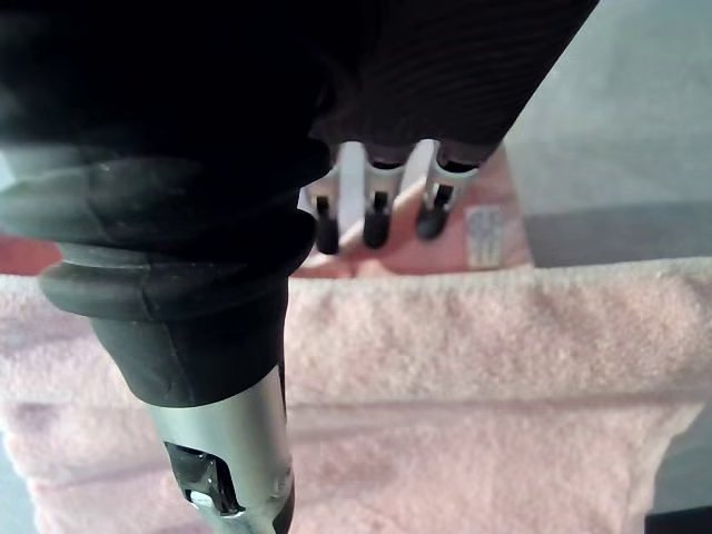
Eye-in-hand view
**Question:** From this vantage point, how far off is point (46, 462)?
**Answer:** Around 7.9 inches.

**Question:** Estimate the distance between the camera and point (649, 298).
**Answer:** It's 7.2 inches away.

**Question:** Say the depth of point (492, 475).
**Answer:** I'd say 8.1 inches.

**Question:** What's the camera's distance to point (572, 323)?
**Answer:** The depth is 7.3 inches.

**Question:** distance from camera to point (625, 366)?
**Answer:** Looks like 7.4 inches.

**Question:** Point (343, 468) — depth?
**Answer:** Maybe 8.4 inches.

